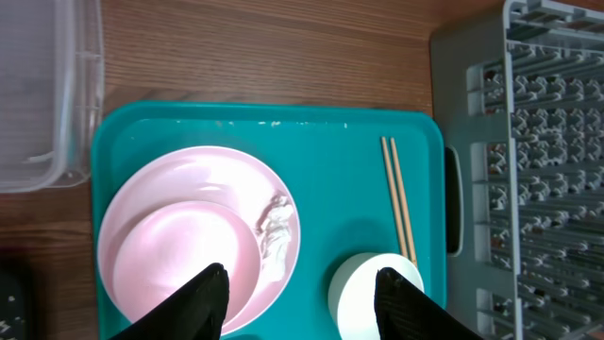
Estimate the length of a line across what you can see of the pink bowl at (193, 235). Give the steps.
True span ≈ 12.5 cm
Opposite edges: (116, 259), (259, 266)
Apparent span = √((259 - 116)² + (266 - 259)²) = 143 px
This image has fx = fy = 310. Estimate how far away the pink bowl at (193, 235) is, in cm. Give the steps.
Depth = focal length · true span / apparent span = 310 · 12.5 / 143 = 27.1 cm
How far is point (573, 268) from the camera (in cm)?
47.9
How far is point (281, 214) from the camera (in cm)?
32.2
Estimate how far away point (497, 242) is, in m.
0.380
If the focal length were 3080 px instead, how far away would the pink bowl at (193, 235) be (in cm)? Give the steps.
Depth = focal length · true span / apparent span = 3080 · 12.5 / 143 = 269.2 cm
